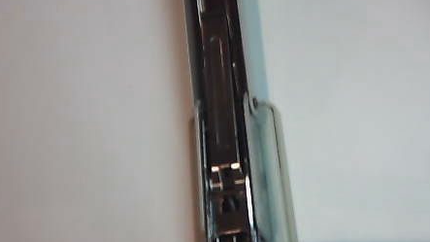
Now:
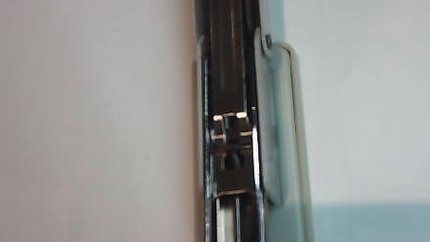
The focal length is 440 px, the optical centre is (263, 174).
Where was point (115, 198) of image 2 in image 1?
[121, 235]
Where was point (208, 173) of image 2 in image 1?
[208, 216]
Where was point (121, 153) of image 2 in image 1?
[128, 194]
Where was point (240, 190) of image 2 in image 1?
[236, 229]
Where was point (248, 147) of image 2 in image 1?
[242, 192]
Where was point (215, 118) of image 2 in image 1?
[212, 169]
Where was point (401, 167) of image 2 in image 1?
[374, 213]
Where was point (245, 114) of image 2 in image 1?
[238, 165]
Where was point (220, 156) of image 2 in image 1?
[218, 202]
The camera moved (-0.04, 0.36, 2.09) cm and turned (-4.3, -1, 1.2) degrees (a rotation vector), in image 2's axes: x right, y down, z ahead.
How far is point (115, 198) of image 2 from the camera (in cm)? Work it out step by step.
Match in image 1: (121, 235)
Lens distortion: small
With the camera's turn undone = (121, 235) rotated by (4.3, 1, -1.2) degrees = (131, 204)
Disparity in x = 131 - 115 = 16 px
Pixels from centre = 131 - 263 = -132 px
Depth = (focal length · move right - pixels from centre · move ahead) / disparity = (440 · (-0.04) - (-132) · 2.09) / 16 = (-17.6 - (-275.88)) / 16 = 258.28 / 16 = 16.1 cm
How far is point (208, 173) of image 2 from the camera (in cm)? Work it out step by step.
Match in image 1: (208, 216)
Lens distortion: small
With the camera's turn undone = (208, 216) rotated by (4.3, 1, -1.2) degrees = (217, 184)
Disparity in y = 184 - 173 = 11 px
Pixels from centre = 184 - 174 = 10 px
Depth = (focal length · move down - pixels from centre · move ahead) / disparity = (440 · 0.36 - 10 · 2.09) / 11 = (158.4 - 20.9) / 11 = 137.5 / 11 = 12.5 cm
